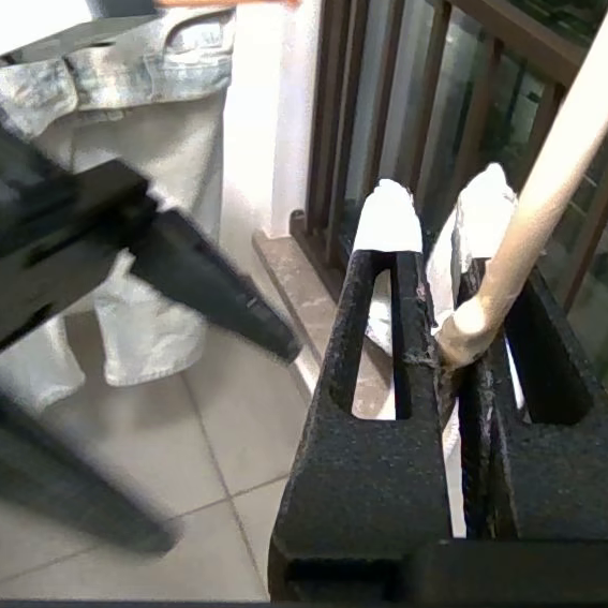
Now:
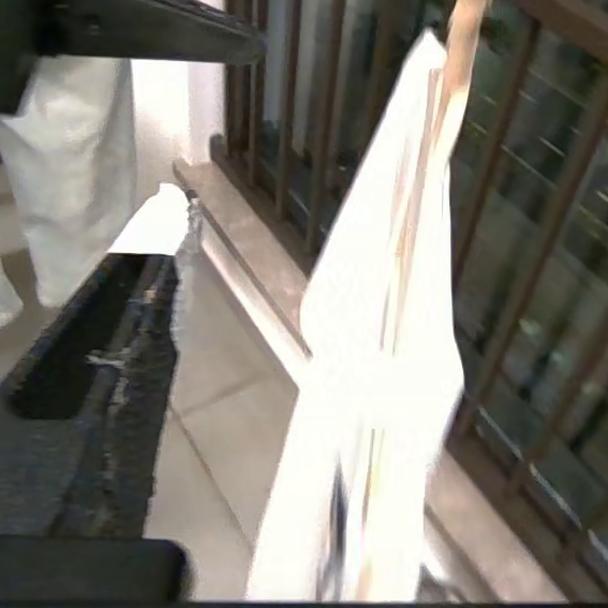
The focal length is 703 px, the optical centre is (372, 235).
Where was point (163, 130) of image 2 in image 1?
[247, 201]
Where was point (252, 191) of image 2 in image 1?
[327, 270]
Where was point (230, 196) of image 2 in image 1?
[304, 273]
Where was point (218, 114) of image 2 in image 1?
[301, 189]
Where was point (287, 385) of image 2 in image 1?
hidden
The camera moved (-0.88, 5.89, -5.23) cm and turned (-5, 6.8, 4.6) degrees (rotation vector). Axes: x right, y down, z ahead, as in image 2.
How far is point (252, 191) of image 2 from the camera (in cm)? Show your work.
In image 1: (327, 270)
Lens distortion: small
Without the rotation = (327, 270) rotated by (5, -6.8, -4.6) degrees = (243, 216)
Parallax in y = 216 - 191 = 25 px
Pixels from centre = 216 - 235 = -19 px
Depth = (focal length * move down - pixels from centre * move ahead) / parallax = (703 * 5.89 - (-19) * (-5.23)) / 25 = (4140.67 - 99.37) / 25 = 4041.3 / 25 = 161.7 cm
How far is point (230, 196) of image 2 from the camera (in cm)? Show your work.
In image 1: (304, 273)
Lens distortion: small
Without the rotation = (304, 273) rotated by (5, -6.8, -4.6) degrees = (219, 221)
Parallax in y = 221 - 196 = 25 px
Pixels from centre = 221 - 235 = -14 px
Depth = (focal length * move down - pixels from centre * move ahead) / parallax = (703 * 5.89 - (-14) * (-5.23)) / 25 = (4140.67 - 73.22) / 25 = 4067.45 / 25 = 162.7 cm
